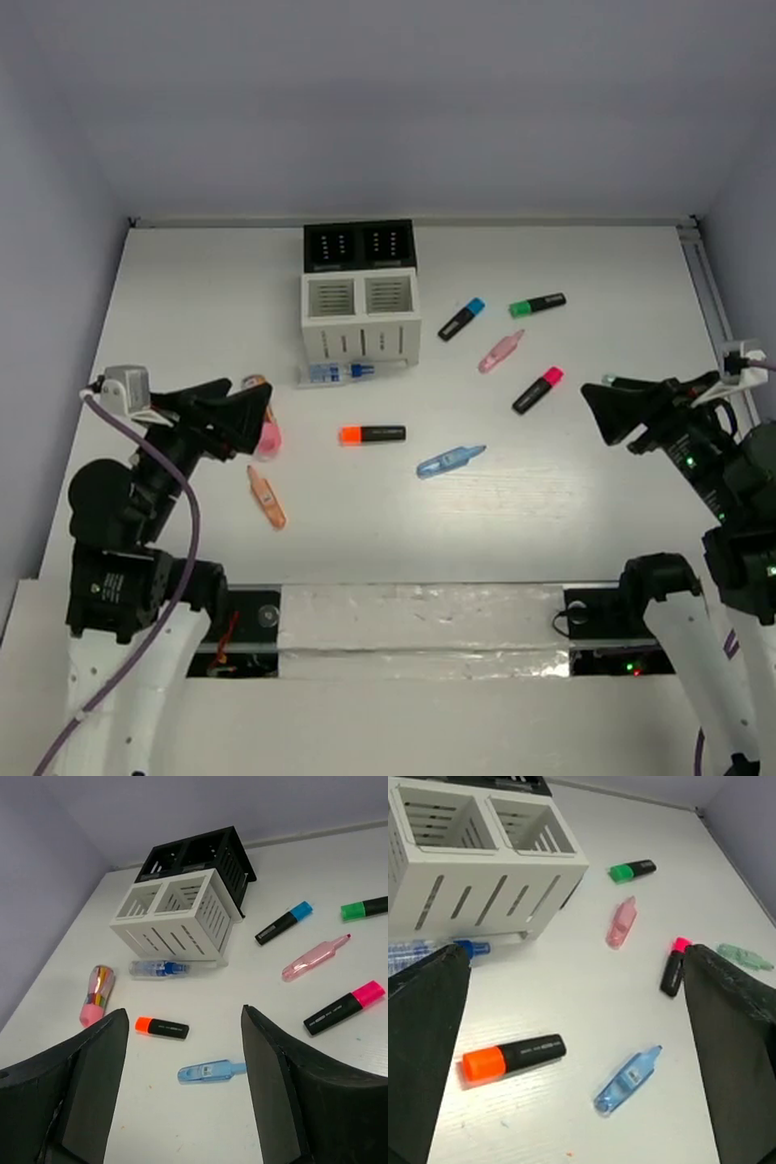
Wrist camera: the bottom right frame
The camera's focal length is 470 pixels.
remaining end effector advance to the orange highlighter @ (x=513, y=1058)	7.9 centimeters
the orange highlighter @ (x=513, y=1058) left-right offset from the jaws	left by 6.6 centimeters
